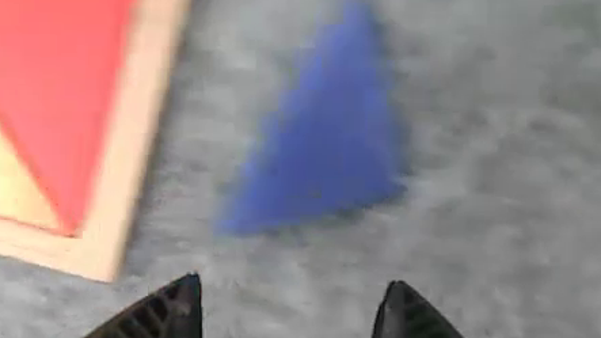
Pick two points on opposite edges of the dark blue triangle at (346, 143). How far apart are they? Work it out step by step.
Actual span ≈ 3.5 cm
Edge pixels: (278, 106), (403, 174)
Span in the image = √((403 − 278)² + (174 − 106)²) = 142 px
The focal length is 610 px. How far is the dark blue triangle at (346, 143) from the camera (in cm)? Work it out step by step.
Distance from the camera = focal length × actual span / span in the image = 610 × 3.5 / 142 = 15.0 cm
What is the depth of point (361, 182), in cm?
15.1
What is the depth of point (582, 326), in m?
0.167
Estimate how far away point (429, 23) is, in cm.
14.3
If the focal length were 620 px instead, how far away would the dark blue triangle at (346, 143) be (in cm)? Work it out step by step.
Distance from the camera = focal length × actual span / span in the image = 620 × 3.5 / 142 = 15.3 cm
